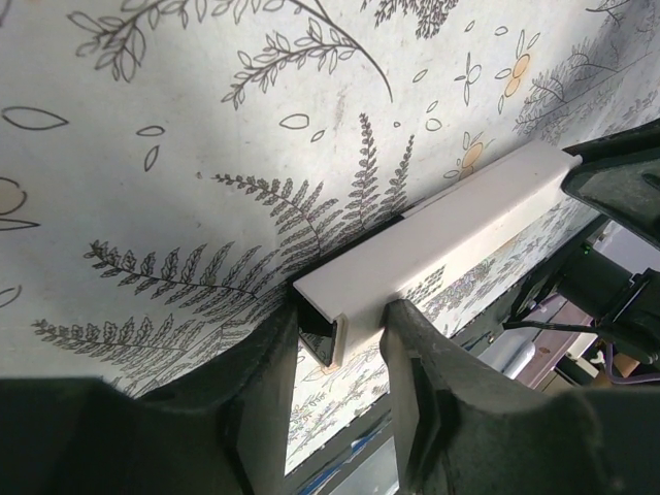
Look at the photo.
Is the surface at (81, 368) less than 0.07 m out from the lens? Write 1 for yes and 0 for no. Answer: 0
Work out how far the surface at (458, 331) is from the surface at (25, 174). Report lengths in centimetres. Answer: 34.1
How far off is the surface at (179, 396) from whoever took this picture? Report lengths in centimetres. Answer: 7.0
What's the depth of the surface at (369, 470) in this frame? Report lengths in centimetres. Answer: 44.6
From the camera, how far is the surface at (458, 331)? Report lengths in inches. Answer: 14.3
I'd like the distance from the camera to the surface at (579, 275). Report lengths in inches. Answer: 18.0
